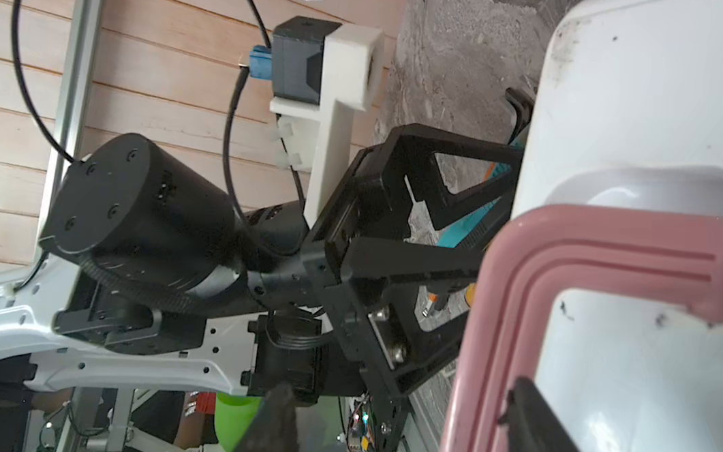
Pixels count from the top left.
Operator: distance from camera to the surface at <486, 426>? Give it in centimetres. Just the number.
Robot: 11.3
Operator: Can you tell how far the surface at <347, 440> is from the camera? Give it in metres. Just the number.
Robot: 0.600
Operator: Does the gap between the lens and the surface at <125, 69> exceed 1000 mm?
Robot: no
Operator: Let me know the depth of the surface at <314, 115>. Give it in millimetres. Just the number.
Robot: 204
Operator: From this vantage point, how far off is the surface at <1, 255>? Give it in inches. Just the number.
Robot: 29.1
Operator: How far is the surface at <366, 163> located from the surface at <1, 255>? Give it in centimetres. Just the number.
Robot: 72.9
